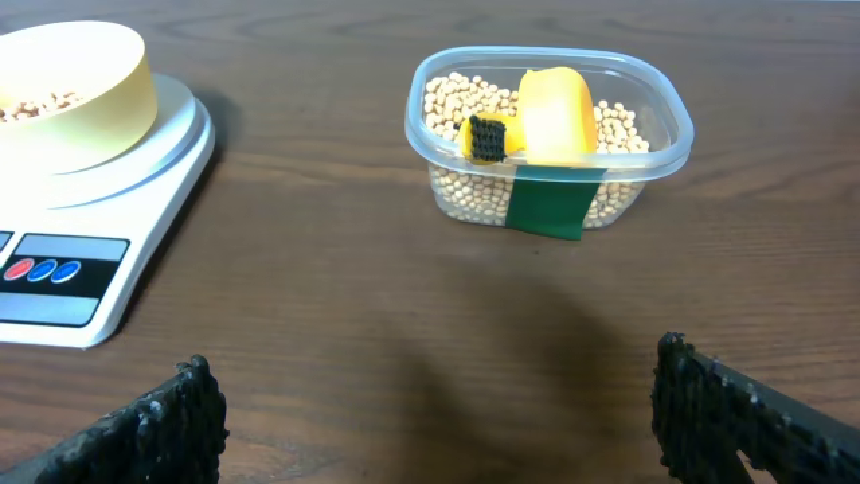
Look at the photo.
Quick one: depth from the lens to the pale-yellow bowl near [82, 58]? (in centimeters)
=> 30.3
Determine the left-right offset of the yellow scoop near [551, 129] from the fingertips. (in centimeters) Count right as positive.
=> 6.5
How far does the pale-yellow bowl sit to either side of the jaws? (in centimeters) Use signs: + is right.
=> -24.3
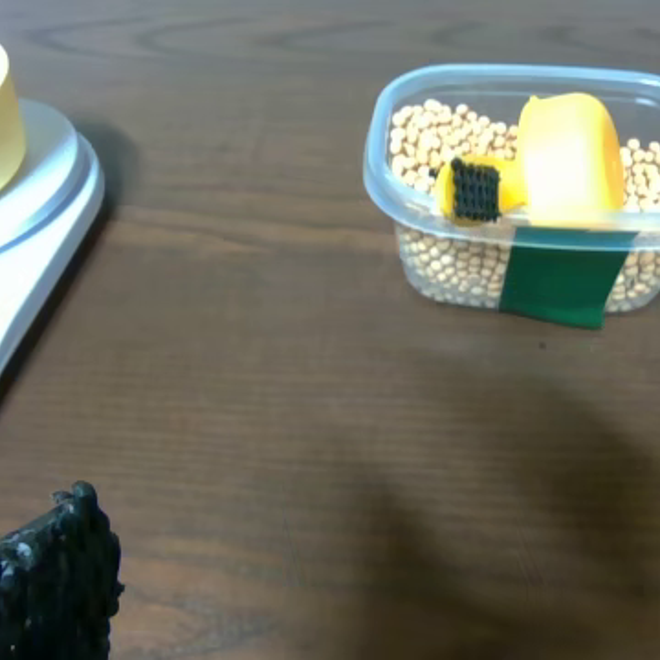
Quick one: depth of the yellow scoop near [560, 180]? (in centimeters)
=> 22.8
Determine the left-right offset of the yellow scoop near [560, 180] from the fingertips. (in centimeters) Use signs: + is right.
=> 6.3
